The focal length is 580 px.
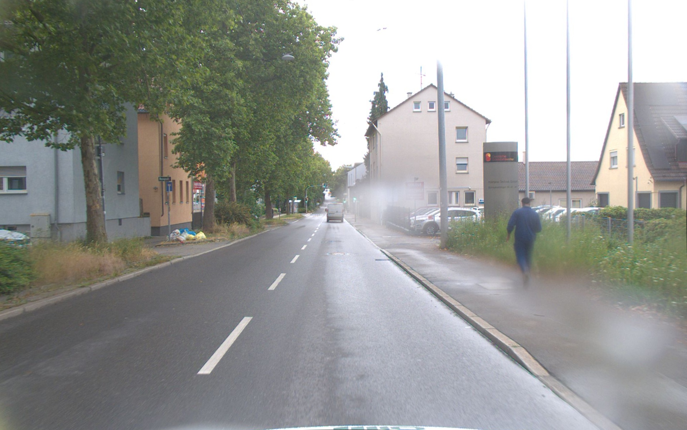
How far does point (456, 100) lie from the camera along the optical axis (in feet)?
182

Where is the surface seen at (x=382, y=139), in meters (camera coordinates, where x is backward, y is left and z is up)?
(-55.46, -3.23, 6.60)

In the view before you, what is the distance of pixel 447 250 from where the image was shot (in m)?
21.3

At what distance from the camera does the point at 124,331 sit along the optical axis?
7531 millimetres

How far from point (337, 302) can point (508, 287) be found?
3.45 m

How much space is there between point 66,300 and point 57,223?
57.9ft

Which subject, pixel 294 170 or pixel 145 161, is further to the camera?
pixel 294 170

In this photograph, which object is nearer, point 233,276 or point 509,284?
point 509,284

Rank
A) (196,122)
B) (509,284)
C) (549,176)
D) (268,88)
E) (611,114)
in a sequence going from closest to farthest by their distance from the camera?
(509,284), (196,122), (268,88), (611,114), (549,176)

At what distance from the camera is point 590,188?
57.5 meters

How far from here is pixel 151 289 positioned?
11.3m

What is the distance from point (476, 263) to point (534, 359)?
10130 millimetres

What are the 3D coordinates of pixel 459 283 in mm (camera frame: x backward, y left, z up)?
(-11784, -2251, -1401)

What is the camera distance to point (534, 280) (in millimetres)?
10792

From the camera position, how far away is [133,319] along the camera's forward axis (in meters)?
8.24

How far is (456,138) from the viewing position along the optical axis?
55744 millimetres

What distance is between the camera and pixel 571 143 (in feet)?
46.7

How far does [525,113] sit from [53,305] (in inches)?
532

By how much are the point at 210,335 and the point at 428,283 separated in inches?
240

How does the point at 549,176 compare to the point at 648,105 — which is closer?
the point at 648,105

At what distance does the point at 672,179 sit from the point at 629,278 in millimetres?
34094

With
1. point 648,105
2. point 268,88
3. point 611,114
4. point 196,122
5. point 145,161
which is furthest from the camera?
point 611,114

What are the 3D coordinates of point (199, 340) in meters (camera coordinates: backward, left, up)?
(-6.86, 1.77, -1.46)
